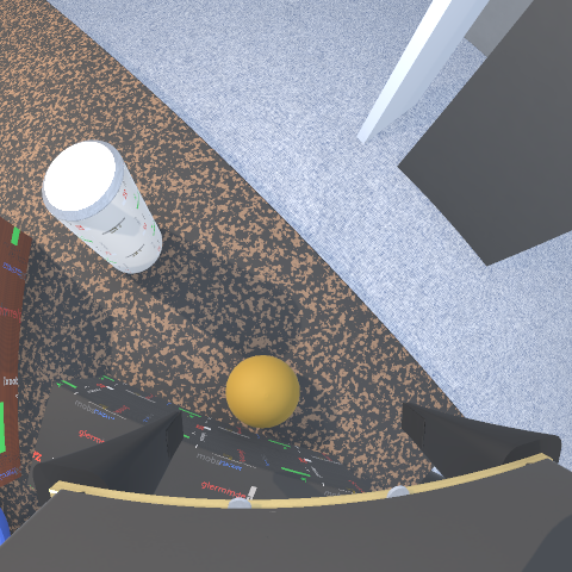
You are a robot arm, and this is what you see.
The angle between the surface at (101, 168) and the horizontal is 0°.
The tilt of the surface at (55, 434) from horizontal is 0°.
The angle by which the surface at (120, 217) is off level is 90°.
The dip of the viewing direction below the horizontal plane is 76°.
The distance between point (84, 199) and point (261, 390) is 0.166 metres.
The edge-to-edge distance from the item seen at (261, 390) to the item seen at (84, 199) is 0.113 metres.
